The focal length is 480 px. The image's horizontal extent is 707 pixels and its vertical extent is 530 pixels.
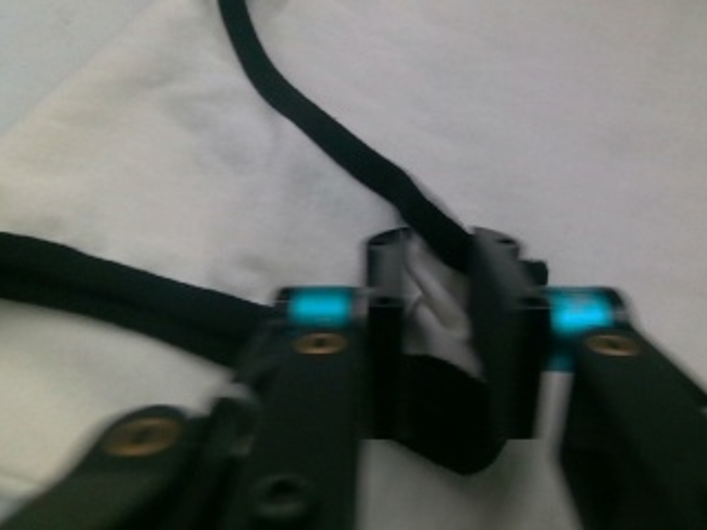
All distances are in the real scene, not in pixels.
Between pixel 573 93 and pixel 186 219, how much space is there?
0.125m

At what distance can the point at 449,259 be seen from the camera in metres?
0.108

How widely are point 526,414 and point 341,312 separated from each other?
0.036 m

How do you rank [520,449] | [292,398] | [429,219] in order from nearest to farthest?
[292,398]
[520,449]
[429,219]

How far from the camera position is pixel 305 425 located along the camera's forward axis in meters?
0.057

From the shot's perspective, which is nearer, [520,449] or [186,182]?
[520,449]

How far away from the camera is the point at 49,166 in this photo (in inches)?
5.86

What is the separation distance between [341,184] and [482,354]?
0.221 ft

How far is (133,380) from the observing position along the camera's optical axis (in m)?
0.099

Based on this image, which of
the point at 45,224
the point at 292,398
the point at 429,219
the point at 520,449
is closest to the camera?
the point at 292,398

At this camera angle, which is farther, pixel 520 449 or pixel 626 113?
pixel 626 113

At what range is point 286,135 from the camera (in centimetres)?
14.8

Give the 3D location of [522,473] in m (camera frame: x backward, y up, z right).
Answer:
(-0.090, -0.040, 0.033)

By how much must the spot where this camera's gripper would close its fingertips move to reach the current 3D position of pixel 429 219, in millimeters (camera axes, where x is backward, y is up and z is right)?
(-1, 18, -1)

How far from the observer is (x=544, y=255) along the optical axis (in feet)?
0.398

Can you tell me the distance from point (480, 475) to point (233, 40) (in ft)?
0.524

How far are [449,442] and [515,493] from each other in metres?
0.022

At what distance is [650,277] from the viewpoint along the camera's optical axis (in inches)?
4.57

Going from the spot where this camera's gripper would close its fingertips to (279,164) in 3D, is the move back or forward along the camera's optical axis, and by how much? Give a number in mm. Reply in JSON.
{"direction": "forward", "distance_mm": 30}

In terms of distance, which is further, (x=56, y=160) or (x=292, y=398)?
(x=56, y=160)

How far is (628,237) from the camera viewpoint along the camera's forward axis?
12.2 cm

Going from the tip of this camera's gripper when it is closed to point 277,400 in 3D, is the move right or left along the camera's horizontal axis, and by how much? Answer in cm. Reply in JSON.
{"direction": "left", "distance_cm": 2.9}

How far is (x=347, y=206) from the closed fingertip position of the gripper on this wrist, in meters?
0.038

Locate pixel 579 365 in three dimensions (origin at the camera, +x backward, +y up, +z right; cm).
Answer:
(-6.7, -1.5, 3.3)

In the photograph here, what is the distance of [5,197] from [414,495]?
0.449 ft

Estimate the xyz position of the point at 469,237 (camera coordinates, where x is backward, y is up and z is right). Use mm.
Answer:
(-108, 6, 27)

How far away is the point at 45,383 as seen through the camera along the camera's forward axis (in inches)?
4.53
